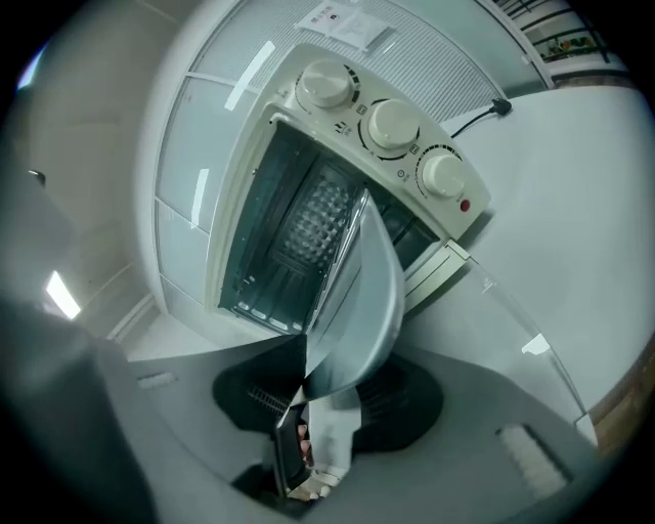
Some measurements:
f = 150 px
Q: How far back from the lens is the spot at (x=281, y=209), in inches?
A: 13.5 inches
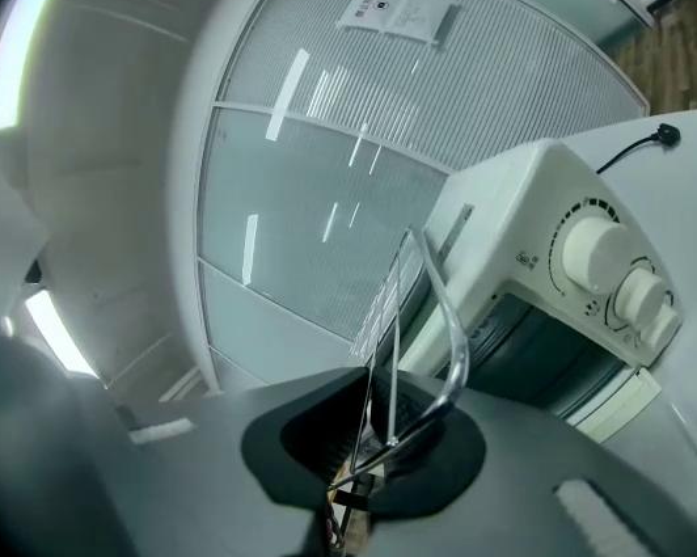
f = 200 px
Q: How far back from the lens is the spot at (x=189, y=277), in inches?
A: 54.6 inches
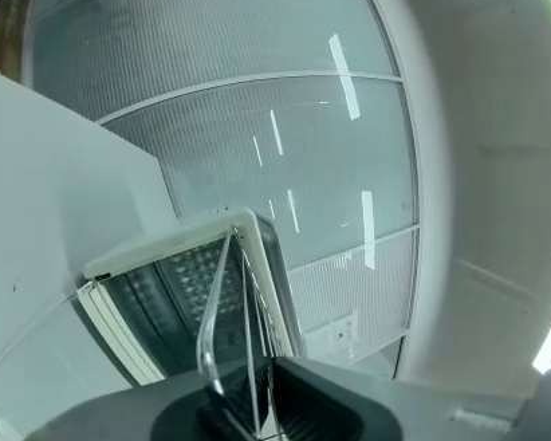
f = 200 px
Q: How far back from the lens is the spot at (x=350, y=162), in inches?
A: 46.9 inches
